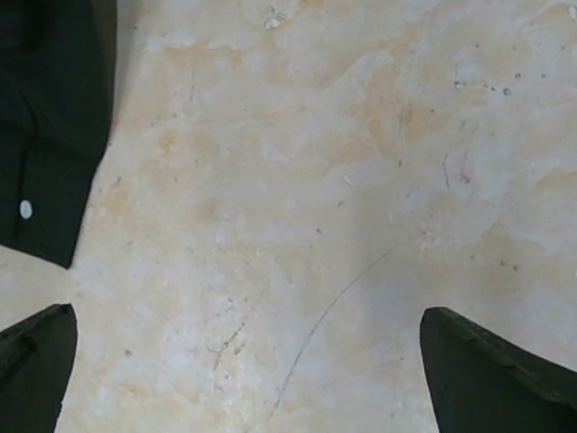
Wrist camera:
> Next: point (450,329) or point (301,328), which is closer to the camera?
point (450,329)
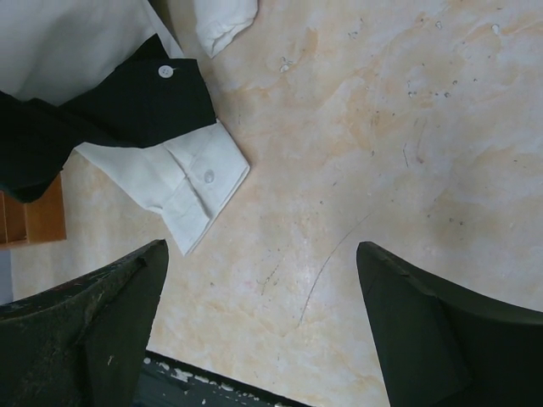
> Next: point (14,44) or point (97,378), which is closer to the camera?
point (97,378)
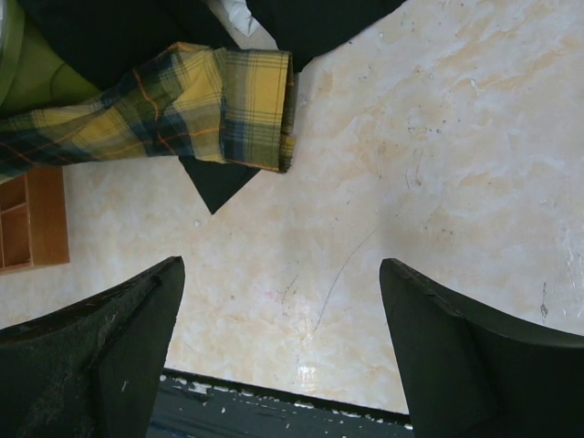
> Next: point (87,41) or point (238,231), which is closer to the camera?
point (87,41)
